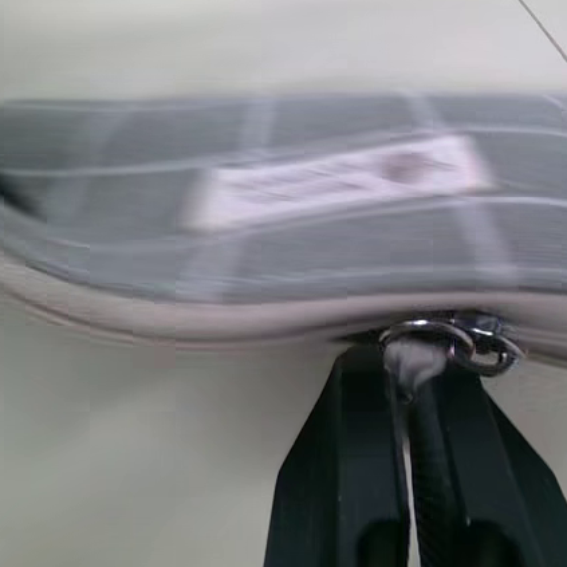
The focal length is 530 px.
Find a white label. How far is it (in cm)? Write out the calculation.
Location: (441, 164)
Edges: (197, 201), (479, 159)
Apparent span = √((479 − 197)² + (201 − 159)²) = 285 px
Real span ≈ 5.5 cm
Depth = focal length × real span ÷ apparent span = 530 × 5.5 ÷ 285 = 10.2 cm
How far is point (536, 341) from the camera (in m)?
0.082
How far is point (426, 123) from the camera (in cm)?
12.2
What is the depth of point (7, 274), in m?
0.077
